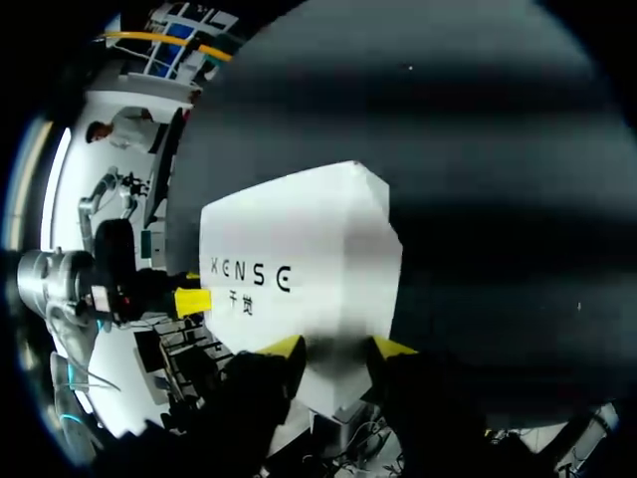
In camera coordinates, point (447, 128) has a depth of 10 centimetres.
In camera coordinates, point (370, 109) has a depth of 13 centimetres.
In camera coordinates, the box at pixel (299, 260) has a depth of 11 centimetres.
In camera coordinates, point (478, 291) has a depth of 10 centimetres.
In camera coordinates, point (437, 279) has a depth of 11 centimetres.
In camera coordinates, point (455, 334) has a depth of 11 centimetres.
